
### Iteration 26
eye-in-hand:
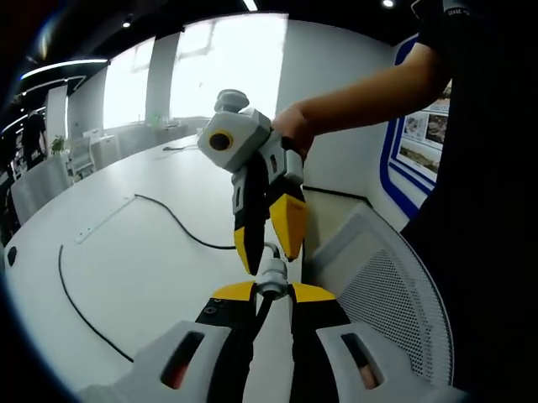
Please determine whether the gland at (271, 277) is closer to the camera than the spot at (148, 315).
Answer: Yes.

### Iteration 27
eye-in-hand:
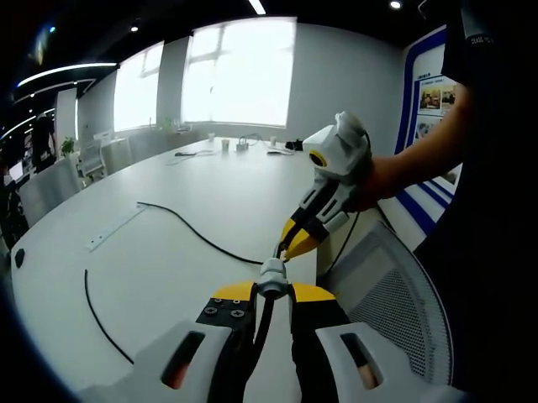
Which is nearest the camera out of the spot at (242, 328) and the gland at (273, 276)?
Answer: spot at (242, 328)
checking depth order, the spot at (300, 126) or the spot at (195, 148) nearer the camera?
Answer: spot at (195, 148)
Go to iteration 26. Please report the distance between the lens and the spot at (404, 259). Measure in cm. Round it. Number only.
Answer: 18

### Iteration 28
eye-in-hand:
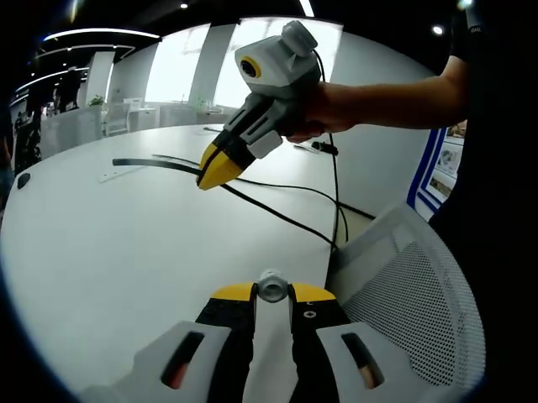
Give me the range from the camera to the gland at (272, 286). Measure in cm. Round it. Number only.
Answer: 12
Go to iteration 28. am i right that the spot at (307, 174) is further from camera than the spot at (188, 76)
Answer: No.
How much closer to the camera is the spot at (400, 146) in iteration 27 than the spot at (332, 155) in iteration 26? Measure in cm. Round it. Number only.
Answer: 65
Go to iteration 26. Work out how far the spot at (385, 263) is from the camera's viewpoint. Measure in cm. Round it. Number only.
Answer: 21
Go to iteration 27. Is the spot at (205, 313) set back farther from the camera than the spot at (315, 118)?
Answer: No.
